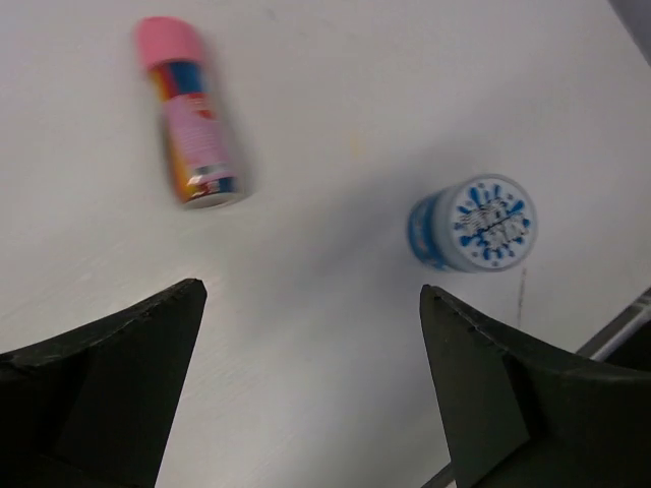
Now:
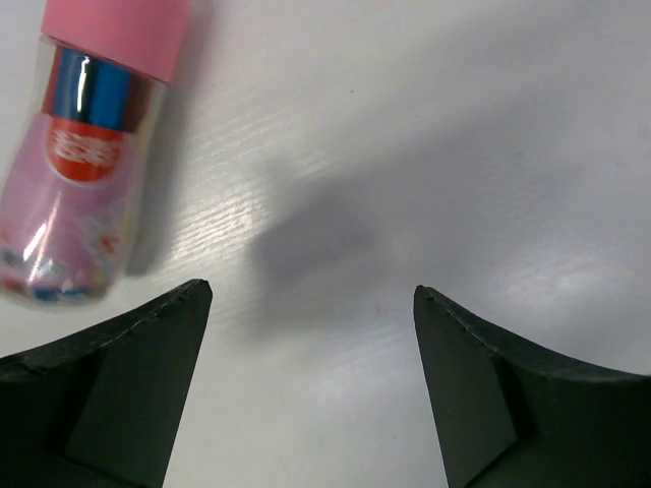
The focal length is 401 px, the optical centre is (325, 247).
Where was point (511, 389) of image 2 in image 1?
on the gripper
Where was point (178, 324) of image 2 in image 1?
on the gripper
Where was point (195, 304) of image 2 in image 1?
on the gripper
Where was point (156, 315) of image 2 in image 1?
on the gripper
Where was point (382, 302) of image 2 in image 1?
[143, 189]
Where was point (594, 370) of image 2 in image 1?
on the gripper
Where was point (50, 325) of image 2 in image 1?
out of view
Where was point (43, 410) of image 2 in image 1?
on the gripper
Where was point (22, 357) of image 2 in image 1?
on the gripper
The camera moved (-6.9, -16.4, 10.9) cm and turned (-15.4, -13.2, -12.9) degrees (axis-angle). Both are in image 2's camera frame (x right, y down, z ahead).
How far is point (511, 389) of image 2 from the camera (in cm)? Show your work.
Match in image 1: it moves with the camera, so can't triangulate
Depth by eye ~ 7.2 cm
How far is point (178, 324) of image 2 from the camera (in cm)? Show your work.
Match in image 1: it moves with the camera, so can't triangulate
Depth by eye ~ 12.1 cm
